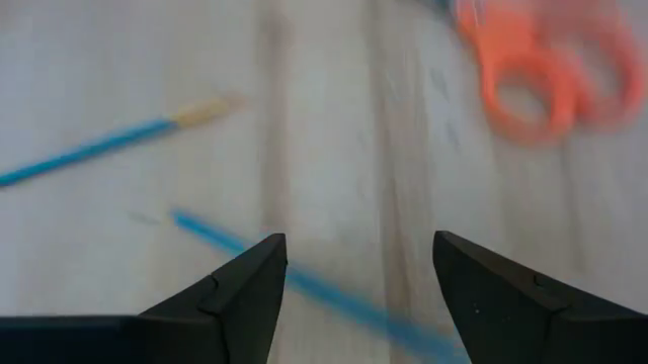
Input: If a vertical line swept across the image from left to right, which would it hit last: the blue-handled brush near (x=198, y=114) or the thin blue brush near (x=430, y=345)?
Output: the thin blue brush
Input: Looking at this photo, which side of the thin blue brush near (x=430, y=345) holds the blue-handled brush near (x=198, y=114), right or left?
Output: left
